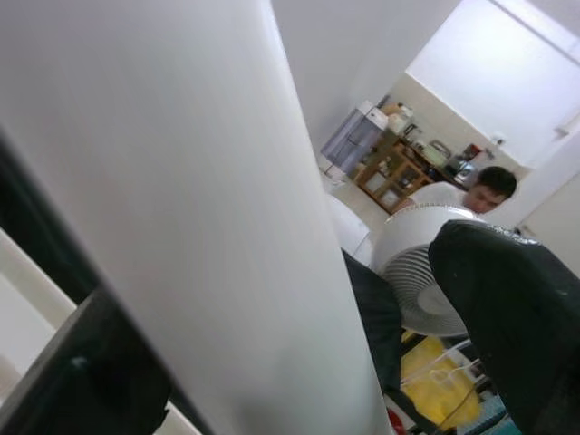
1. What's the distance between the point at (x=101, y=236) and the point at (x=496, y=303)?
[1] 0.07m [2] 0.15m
1
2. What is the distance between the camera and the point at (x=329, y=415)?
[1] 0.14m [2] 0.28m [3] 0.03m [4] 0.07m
4
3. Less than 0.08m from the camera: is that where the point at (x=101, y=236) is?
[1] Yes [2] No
1
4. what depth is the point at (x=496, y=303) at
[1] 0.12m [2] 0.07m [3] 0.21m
2
